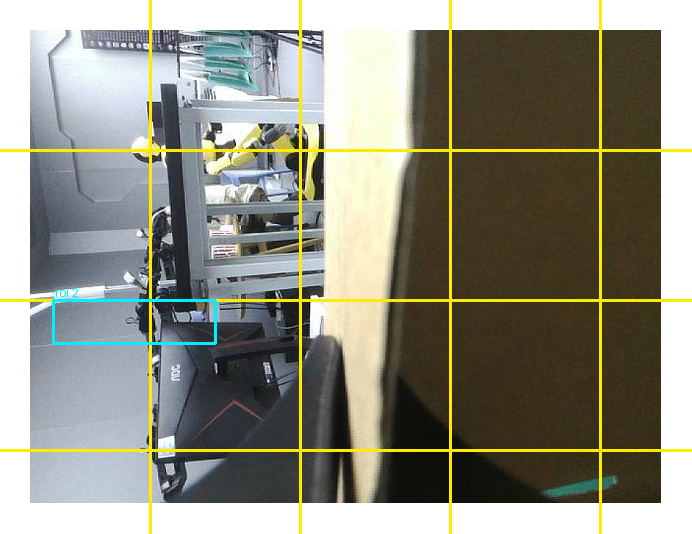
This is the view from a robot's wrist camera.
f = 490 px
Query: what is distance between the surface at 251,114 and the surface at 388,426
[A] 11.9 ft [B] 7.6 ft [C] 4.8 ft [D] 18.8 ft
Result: C
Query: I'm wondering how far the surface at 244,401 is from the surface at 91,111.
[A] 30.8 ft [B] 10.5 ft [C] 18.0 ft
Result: B
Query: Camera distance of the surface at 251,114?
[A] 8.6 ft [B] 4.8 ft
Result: B
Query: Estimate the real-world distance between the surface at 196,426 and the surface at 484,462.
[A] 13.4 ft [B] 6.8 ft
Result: B
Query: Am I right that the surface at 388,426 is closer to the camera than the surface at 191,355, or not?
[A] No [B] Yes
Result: B
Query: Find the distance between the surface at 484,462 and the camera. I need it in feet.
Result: 0.2 ft
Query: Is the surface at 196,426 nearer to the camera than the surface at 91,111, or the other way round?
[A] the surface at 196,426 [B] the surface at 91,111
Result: A
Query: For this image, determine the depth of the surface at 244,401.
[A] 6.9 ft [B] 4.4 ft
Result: A
